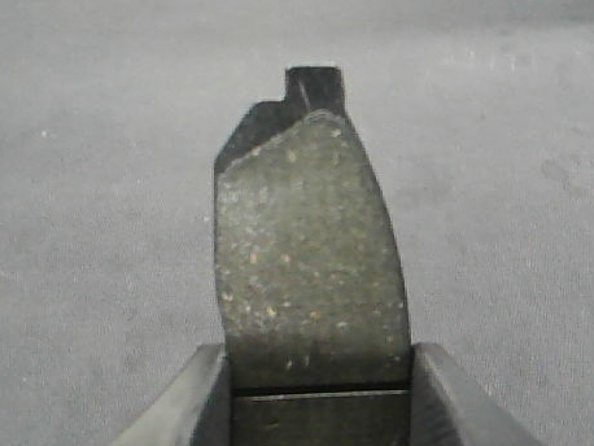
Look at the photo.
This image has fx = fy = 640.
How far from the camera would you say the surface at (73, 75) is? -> about 61.9 centimeters
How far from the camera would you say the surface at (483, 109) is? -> about 56.8 centimeters
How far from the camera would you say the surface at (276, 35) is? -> about 66.8 centimeters
